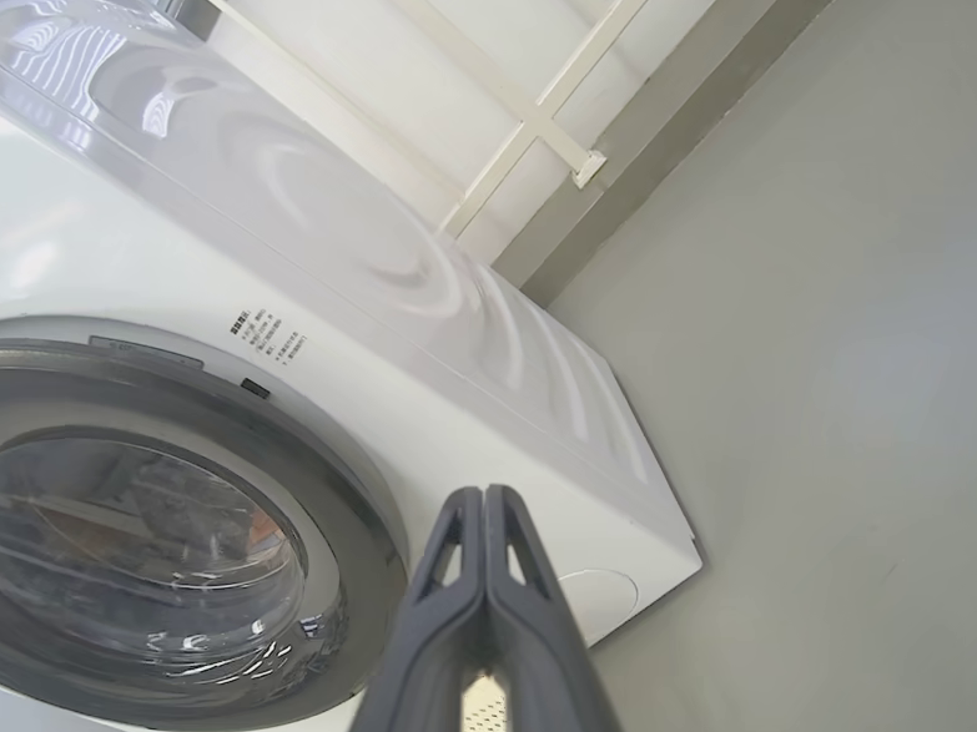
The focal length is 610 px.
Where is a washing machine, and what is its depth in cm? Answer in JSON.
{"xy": [111, 377], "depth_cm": 36.9}
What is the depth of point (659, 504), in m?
0.555
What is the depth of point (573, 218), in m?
1.060
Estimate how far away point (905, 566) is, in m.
0.422
